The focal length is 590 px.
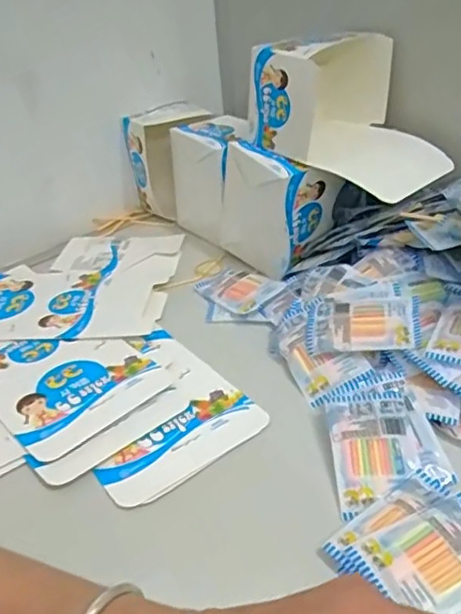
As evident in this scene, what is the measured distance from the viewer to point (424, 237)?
1.929 feet

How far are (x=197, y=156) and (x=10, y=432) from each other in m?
0.40

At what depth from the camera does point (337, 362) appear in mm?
545

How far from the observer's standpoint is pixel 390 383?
1.669 feet

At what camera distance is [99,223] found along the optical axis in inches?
33.99

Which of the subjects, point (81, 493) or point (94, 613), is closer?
point (94, 613)

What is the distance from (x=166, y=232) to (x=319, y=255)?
0.849ft

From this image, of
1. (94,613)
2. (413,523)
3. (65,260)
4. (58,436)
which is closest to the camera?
(94,613)

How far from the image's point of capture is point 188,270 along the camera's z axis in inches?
29.05

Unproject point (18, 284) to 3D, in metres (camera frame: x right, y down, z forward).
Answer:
(-0.259, -0.028, 0.725)

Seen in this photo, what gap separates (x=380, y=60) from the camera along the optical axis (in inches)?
26.75

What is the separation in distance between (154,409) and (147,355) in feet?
0.26

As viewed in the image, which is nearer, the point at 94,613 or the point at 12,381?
the point at 94,613

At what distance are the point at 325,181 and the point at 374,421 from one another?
293 millimetres

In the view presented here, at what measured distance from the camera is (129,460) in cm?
49.5

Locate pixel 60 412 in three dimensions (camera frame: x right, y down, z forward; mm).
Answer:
(-152, 94, 536)

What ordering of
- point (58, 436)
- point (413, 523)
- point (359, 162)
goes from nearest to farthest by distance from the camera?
point (413, 523), point (58, 436), point (359, 162)

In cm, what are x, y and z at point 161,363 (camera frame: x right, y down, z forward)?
(-6.7, 5.5, 58.2)

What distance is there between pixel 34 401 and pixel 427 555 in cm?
35.4

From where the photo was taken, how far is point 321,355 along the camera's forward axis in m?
0.55

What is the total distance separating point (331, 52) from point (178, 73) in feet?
0.96

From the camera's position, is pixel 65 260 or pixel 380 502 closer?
pixel 380 502

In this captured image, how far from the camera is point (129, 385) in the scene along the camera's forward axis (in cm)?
55.4
